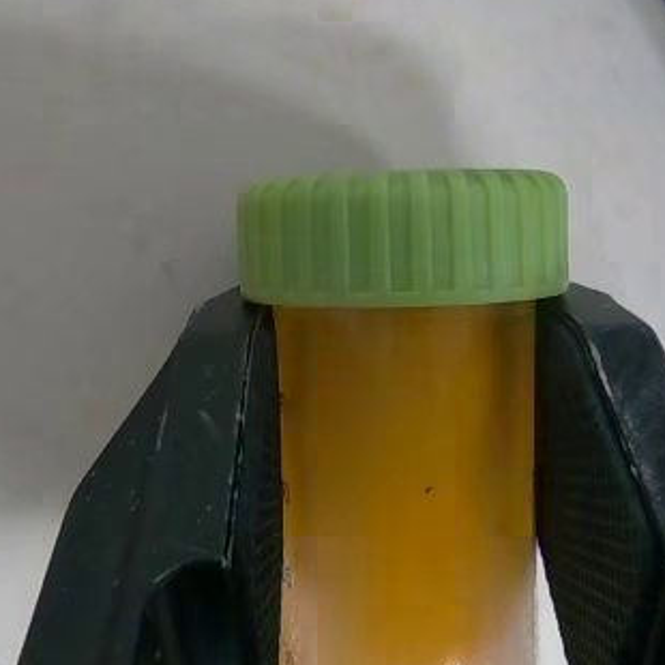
Q: Okay, and how long is the green cap in millimeters? No need to be exact. Digits only.
A: 34
Q: Estimate the distance that separates the yellow tube and the green cap. (in millimeters) No need to be exact. Digits only.
A: 27
Q: Determine whether the green cap is narrower than 26 mm.
A: Yes
Q: how far away is the yellow tube from the camera in this shot
(in millimeters) No need to be exact. Digits only.
A: 83
